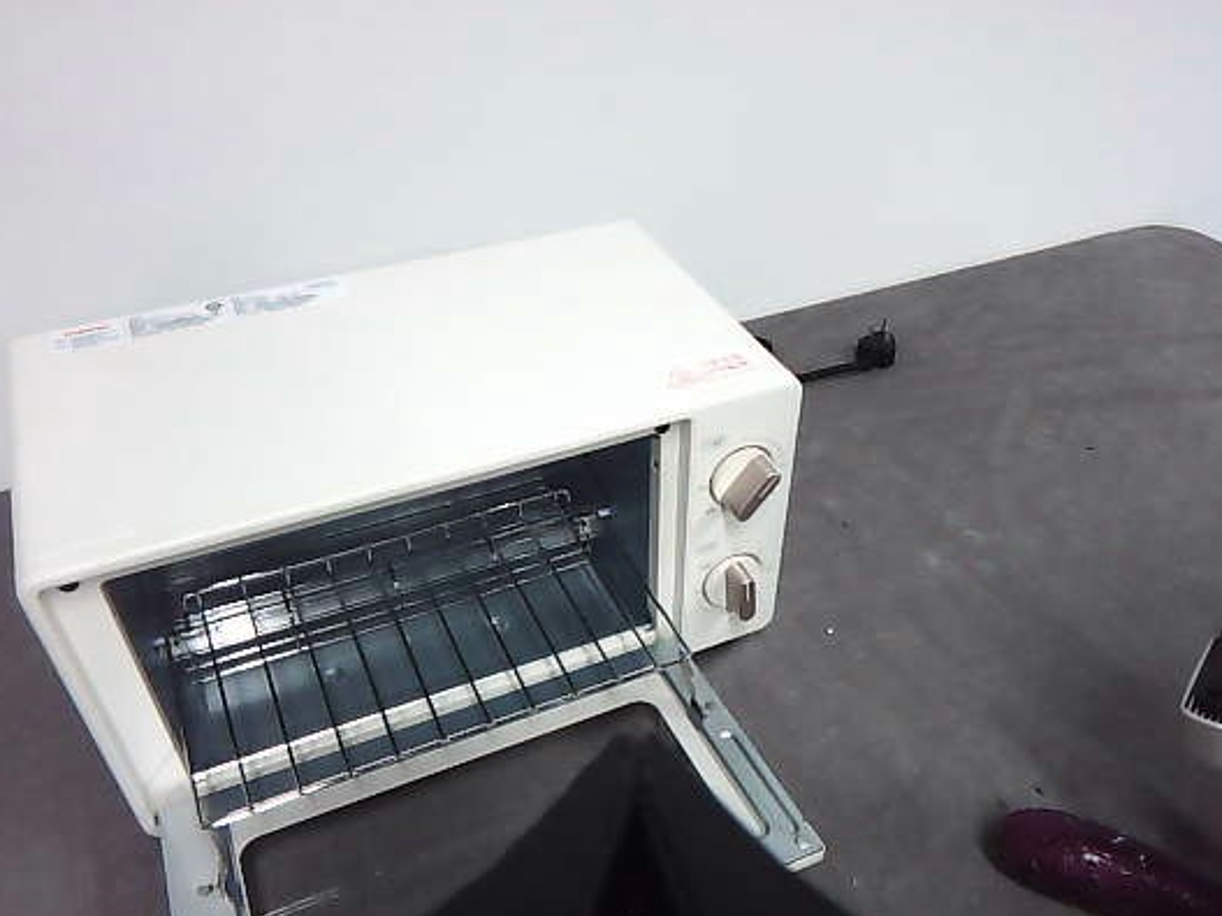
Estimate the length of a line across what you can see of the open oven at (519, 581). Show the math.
Actual size ≈ 36.1 cm
Edge pixels: (57, 670), (786, 531)
Apparent size = √((786 − 57)² + (670 − 531)²) = 742 px
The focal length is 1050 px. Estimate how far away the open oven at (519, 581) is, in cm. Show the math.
Depth = focal length × actual size ÷ apparent size = 1050 × 36.1 ÷ 742 = 51.1 cm
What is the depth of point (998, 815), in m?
0.58
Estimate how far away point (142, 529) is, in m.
0.44
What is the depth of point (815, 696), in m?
0.64
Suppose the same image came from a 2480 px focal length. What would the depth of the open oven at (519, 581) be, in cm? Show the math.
Depth = focal length × actual size ÷ apparent size = 2480 × 36.1 ÷ 742 = 120.7 cm
